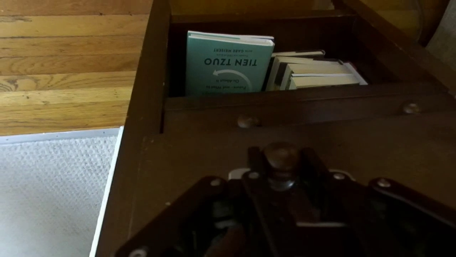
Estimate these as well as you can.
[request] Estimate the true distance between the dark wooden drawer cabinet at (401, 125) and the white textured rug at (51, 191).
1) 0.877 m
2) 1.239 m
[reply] 2)
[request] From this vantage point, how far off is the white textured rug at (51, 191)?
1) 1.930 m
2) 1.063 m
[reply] 2)
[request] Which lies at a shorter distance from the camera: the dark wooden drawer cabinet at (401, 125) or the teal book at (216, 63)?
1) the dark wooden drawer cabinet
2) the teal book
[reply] 1)
